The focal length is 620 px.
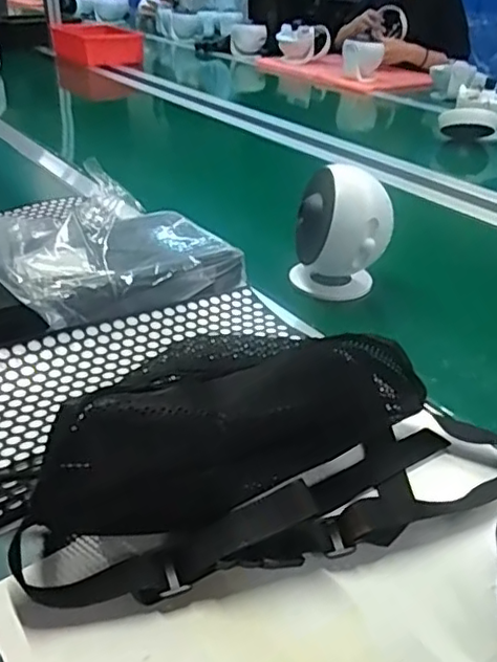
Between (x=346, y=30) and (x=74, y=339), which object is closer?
(x=74, y=339)

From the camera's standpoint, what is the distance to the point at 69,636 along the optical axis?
336 millimetres

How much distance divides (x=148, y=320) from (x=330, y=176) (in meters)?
0.233

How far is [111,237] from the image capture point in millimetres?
615

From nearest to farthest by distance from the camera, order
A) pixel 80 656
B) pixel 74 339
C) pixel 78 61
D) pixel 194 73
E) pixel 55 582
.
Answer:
pixel 80 656 < pixel 55 582 < pixel 74 339 < pixel 78 61 < pixel 194 73

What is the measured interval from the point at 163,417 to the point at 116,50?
5.765 ft

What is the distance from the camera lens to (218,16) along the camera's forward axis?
2468mm

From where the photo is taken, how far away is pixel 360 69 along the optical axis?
5.660 ft

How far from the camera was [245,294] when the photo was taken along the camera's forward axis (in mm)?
629

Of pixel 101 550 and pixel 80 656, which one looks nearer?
pixel 80 656

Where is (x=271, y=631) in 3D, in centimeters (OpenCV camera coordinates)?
(1.2, 16.4, 33.7)

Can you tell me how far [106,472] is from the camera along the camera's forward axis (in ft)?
1.153

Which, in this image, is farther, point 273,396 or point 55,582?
point 273,396

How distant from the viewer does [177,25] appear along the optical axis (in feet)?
8.025

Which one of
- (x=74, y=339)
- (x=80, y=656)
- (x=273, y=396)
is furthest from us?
(x=74, y=339)

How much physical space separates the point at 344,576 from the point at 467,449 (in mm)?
153

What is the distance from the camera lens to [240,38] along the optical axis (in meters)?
2.107

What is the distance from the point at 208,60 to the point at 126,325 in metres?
1.940

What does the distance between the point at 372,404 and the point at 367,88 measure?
4.812 ft

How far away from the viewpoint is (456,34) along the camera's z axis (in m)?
2.025

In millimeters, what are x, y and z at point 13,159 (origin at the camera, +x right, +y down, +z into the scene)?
(-407, -297, 1099)

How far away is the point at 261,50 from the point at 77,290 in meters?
1.713

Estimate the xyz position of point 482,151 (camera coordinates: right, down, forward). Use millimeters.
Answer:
(477, -365, 1255)
